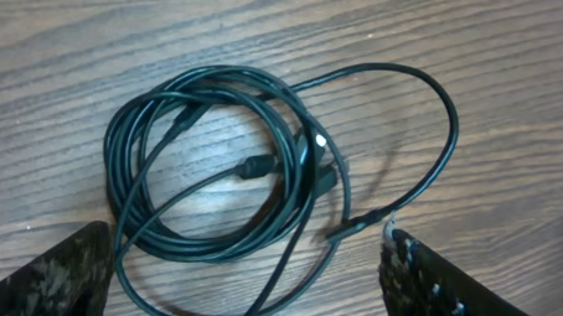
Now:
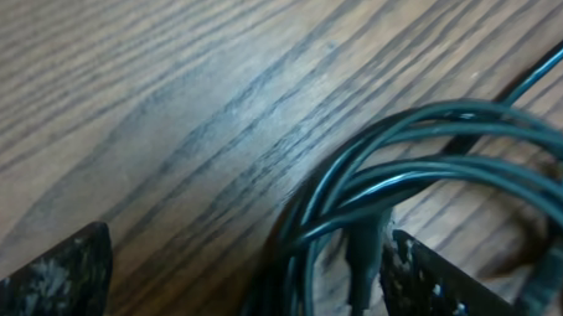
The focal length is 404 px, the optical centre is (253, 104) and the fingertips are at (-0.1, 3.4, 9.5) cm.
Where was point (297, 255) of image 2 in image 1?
[154, 101]
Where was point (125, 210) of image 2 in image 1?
[82, 55]
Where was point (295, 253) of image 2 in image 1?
[155, 99]
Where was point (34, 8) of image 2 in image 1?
out of view
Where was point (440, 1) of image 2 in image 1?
[289, 29]
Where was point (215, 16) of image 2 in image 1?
out of view
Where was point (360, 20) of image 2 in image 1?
[242, 19]
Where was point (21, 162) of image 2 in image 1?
[41, 11]
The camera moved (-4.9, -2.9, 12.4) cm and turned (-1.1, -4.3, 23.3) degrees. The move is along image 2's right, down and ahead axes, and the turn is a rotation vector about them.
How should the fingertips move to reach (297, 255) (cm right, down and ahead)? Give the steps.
In image 1: (154, 101)
Lens distortion: small
Without the rotation = (154, 101) rotated by (1.1, 4.3, -23.3) degrees = (190, 126)
Parallax in y = 126 - 255 = -129 px
Pixels from centre = 126 - 104 = 22 px
Depth = (focal length * move down - pixels from centre * move ahead) / parallax = (404 * (-2.9) - 22 * 12.4) / (-129) = (-1171.6 - 272.8) / (-129) = -1444.4 / (-129) = 11.2 cm
Right of the camera = (x - centre x) * depth / focal length = (297 - 253) * 11.2 / 404 = 1.2 cm
Down from the camera = (y - centre y) * depth / focal length = (255 - 104) * 11.2 / 404 = 4.2 cm
From the fingertips = (right, down, depth) - fingertips = (1.2, 4.2, 11.2) - (-0.1, 3.4, 9.5) = (1.3, 0.8, 1.7) cm
Between the fingers? maybe
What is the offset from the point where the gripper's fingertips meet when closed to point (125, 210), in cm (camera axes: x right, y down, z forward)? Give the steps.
In image 1: (82, 55)
Lens distortion: small
Without the rotation = (82, 55) rotated by (1.1, 4.3, -23.3) degrees = (109, 113)
Parallax in y = 113 - 210 = -97 px
Pixels from centre = 113 - 104 = 9 px
Depth = (focal length * move down - pixels from centre * move ahead) / parallax = (404 * (-2.9) - 9 * 12.4) / (-97) = (-1171.6 - 111.6) / (-97) = -1283.2 / (-97) = 13.2 cm
Right of the camera = (x - centre x) * depth / focal length = (125 - 253) * 13.2 / 404 = -4.2 cm
Down from the camera = (y - centre y) * depth / focal length = (210 - 104) * 13.2 / 404 = 3.5 cm
From the fingertips = (right, down, depth) - fingertips = (-4.2, 3.5, 13.2) - (-0.1, 3.4, 9.5) = (-4.1, 0.1, 3.7) cm
Between the fingers? no
